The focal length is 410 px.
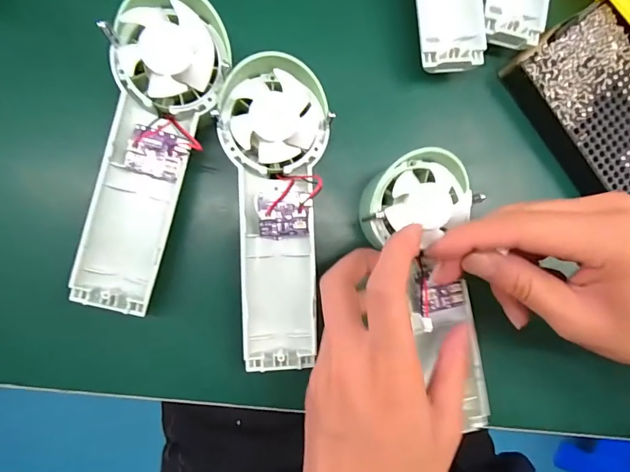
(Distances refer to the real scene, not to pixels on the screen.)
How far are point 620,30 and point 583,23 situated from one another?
28 millimetres

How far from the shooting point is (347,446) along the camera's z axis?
19.6 cm

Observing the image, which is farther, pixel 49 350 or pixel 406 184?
pixel 49 350

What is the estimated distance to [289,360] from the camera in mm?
243

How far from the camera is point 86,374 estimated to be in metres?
0.56

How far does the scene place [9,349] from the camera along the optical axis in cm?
45.4

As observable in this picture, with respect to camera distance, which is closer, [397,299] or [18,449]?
[397,299]

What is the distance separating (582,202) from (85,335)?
60.0cm

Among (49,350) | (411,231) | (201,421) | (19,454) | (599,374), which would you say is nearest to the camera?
(411,231)

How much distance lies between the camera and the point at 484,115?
0.30 metres

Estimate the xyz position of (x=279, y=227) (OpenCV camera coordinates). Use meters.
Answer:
(-0.020, -0.005, 0.242)

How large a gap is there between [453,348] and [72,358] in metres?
0.52

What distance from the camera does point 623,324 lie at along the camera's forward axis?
181 millimetres

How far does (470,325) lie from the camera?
252mm

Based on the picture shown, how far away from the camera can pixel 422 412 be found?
19.4 cm

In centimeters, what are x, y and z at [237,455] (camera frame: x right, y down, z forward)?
(-6.4, 18.3, 33.9)

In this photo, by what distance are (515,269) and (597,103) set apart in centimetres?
16.5

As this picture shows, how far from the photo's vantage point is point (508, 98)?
11.42 inches

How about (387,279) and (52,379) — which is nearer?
(387,279)

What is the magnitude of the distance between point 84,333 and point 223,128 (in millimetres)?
464

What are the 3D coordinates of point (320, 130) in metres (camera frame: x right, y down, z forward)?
(0.004, -0.062, 0.242)

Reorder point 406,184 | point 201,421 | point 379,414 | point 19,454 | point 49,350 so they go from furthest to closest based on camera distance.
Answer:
point 19,454, point 49,350, point 201,421, point 406,184, point 379,414

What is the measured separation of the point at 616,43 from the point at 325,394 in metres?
0.30
